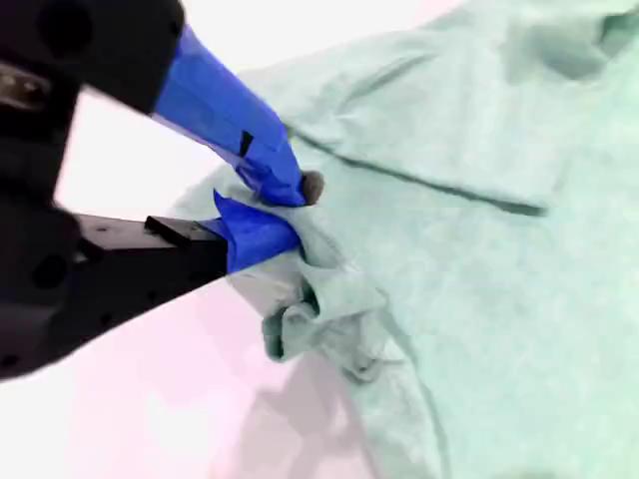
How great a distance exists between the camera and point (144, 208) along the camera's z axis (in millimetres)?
320

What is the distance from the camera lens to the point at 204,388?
0.263m

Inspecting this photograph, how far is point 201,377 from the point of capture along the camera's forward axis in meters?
0.266
